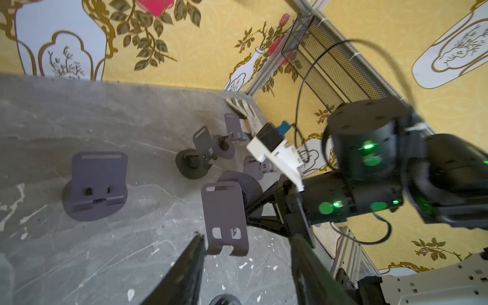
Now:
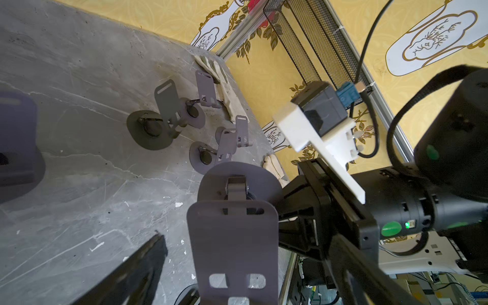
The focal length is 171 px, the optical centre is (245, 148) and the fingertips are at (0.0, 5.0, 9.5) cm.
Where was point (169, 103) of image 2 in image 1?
[203, 143]
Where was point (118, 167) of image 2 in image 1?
[169, 193]
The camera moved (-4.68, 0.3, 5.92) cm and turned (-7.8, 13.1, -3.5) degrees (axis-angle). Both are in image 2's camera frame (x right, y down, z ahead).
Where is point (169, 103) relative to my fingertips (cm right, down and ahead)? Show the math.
Match in image 1: (203, 143)
Lens distortion: small, but non-square pixels can throw off triangulation
Depth by eye ≈ 29.3 cm
Right of the camera ≈ -13.0 cm
Down from the camera ≈ -7.1 cm
Offset = (right, down, depth) − fingertips = (-13.0, -7.1, 29.3) − (0.0, 5.0, 9.5) = (-13.0, -12.1, 19.8) cm
Would the fingertips close on that exact spot? no
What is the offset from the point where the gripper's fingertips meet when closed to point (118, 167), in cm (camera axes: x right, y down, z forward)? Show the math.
Match in image 1: (169, 193)
Lens distortion: small
With the camera's turn undone = (169, 193) rotated by (7.8, -13.1, 3.5) degrees = (116, 167)
Parallax in x = 116 − 118 = -2 px, too small to triangulate
Depth by eye ≈ 26.4 cm
Right of the camera ≈ -19.7 cm
Down from the camera ≈ 2.8 cm
Offset = (right, down, depth) − fingertips = (-19.7, 2.8, 26.4) − (0.0, 5.0, 9.5) = (-19.7, -2.2, 16.9) cm
Would the fingertips close on that exact spot? no
